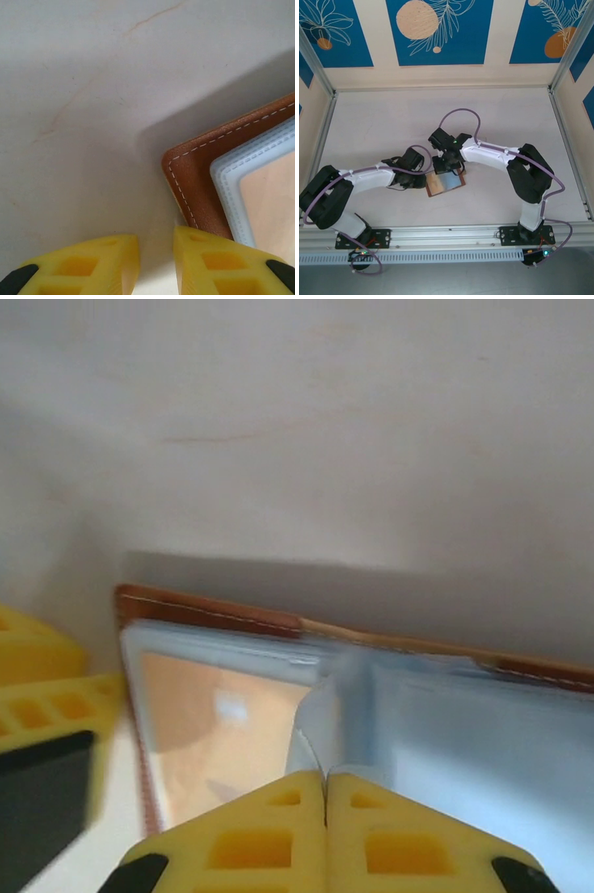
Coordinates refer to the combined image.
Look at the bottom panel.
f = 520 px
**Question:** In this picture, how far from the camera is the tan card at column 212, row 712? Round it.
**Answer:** 5 inches.

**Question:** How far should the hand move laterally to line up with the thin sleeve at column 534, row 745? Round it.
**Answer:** 2 inches right.

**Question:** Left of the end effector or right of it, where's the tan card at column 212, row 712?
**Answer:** Left.

